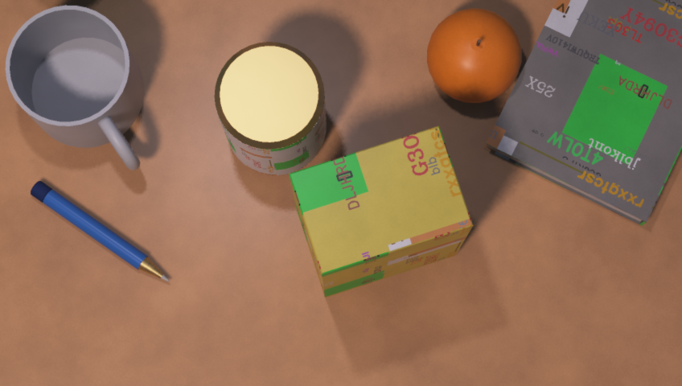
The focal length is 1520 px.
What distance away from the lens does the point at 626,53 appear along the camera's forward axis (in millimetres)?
1113

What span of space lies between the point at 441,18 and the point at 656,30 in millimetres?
159

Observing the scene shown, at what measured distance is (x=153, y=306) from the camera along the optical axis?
1104mm

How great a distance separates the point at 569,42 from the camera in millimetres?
1115

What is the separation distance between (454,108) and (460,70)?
0.06m

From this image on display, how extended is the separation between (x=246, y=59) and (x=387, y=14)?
160mm

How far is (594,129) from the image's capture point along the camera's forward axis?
1.10 m

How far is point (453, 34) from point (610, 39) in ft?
0.41

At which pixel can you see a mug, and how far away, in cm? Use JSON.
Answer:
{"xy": [76, 79], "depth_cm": 112.7}

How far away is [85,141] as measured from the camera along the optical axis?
109.9 centimetres

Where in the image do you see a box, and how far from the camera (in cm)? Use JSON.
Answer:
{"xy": [381, 211], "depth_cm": 95.4}

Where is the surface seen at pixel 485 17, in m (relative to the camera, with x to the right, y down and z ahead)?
(0.103, -0.125, 1.080)

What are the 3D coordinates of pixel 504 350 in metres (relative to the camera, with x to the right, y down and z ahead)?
(0.118, 0.114, 1.098)

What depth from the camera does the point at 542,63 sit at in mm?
1112

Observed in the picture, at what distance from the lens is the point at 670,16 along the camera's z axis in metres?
1.12

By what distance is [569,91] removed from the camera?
1.11 meters

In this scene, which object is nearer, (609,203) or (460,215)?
(460,215)

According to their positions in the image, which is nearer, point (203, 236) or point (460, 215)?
point (460, 215)
